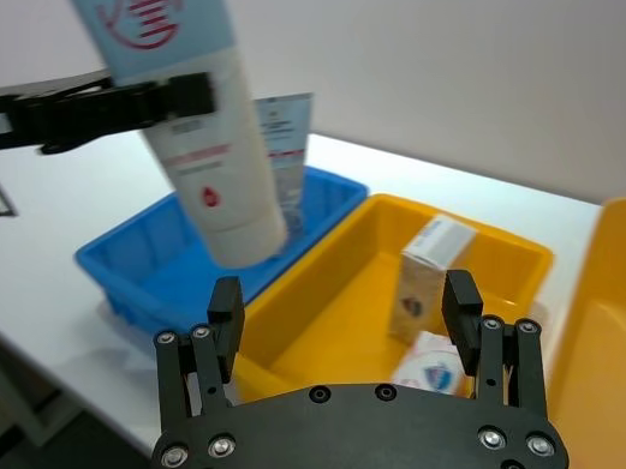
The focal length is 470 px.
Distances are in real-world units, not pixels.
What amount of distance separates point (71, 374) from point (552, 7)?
57.4 cm

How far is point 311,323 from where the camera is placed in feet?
1.413

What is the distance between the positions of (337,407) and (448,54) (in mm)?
527

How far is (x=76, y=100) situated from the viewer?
8.10 inches

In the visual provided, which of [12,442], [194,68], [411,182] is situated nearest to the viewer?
[194,68]

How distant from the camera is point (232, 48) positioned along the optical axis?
0.226 m

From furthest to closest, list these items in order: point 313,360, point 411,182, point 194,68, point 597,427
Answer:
point 411,182
point 313,360
point 597,427
point 194,68

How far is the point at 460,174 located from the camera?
615 mm

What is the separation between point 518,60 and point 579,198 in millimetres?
187

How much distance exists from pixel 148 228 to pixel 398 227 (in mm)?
257

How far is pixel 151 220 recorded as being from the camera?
1.630 ft

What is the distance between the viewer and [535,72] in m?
0.508

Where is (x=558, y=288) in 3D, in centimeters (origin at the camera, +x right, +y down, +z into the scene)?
(23.8, 5.2, 45.0)

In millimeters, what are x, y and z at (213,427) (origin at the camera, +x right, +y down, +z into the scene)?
(-24, 46, 112)

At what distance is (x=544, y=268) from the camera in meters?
0.376

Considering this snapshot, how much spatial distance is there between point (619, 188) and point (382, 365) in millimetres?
367

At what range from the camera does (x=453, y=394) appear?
10.05 inches

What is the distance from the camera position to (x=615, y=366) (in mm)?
369

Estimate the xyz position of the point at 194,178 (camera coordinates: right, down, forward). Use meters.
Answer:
(-0.063, -0.030, 0.251)

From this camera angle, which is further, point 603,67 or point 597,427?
point 603,67

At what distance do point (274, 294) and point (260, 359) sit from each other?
5.6cm

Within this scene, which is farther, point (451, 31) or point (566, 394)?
point (451, 31)

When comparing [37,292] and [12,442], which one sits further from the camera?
[12,442]
